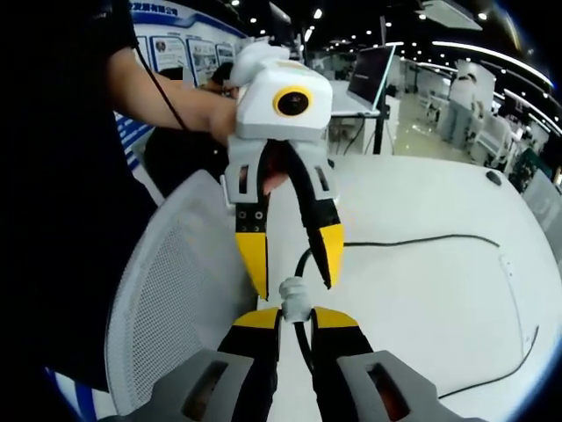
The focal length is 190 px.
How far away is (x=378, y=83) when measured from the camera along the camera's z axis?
1.284ft

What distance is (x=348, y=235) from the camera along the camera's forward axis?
1.123 ft

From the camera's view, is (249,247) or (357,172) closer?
(249,247)

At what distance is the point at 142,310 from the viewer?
153 millimetres

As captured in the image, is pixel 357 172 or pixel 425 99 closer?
pixel 357 172

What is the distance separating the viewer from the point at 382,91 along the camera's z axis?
1.628 feet

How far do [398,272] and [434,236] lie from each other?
0.137 meters

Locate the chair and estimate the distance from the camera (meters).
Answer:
(176, 290), 0.208 meters

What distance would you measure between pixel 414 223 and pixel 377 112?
348 mm

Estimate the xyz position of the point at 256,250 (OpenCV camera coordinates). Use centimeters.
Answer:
(-2.2, 2.2, 12.6)

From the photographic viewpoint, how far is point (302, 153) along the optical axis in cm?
14.9

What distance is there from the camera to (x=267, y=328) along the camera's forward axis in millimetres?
78

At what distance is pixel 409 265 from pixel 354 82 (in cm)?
70.2

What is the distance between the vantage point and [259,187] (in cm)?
13.6

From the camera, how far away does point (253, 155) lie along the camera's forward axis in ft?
0.449

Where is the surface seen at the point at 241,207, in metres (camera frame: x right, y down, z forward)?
(-0.034, -0.008, 0.128)

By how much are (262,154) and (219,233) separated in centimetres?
20.6

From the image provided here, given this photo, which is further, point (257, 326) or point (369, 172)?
point (369, 172)
